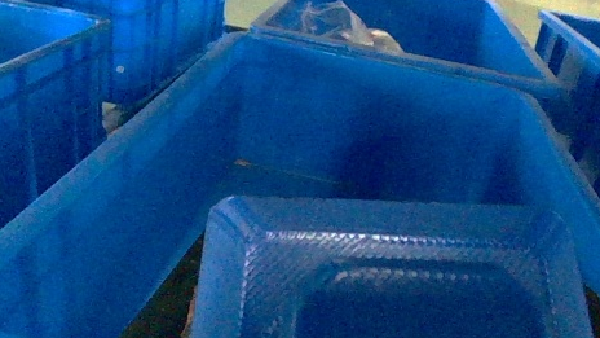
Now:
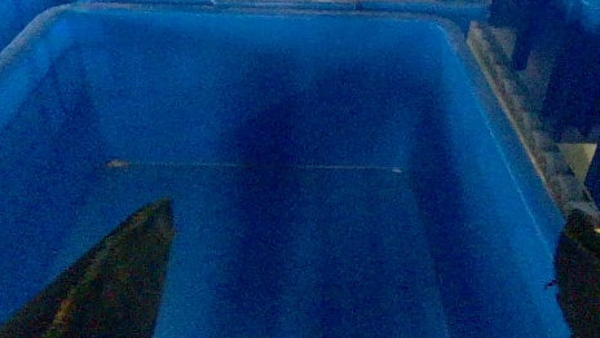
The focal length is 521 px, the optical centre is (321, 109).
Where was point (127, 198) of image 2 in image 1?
[249, 187]
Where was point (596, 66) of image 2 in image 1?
out of view
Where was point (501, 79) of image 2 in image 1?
hidden
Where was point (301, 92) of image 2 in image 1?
[402, 130]
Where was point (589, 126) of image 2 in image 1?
out of view
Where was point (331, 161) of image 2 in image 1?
[412, 193]
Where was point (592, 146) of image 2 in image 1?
out of view
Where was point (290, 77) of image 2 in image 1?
[396, 115]
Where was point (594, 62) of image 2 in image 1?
out of view
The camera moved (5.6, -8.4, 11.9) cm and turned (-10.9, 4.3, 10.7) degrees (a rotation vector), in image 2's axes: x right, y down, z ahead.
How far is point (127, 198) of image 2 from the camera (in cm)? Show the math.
Same point in image 1: (249, 187)
Lens distortion: small
Corrected for the turn = (249, 187) rotated by (10.9, -4.3, -10.7) degrees = (217, 104)
Parallax in y = 104 - 198 = -94 px
Pixels from centre = 104 - 109 = -5 px
Depth = (focal length × move down - pixels from centre × move ahead) / parallax = (521 × (-8.4) - (-5) × 11.9) / (-94) = (-4376.4 - (-59.5)) / (-94) = -4316.9 / (-94) = 45.9 cm
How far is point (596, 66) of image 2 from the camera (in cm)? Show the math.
Same point in image 1: out of view, so can't triangulate
Depth ≈ 47.0 cm
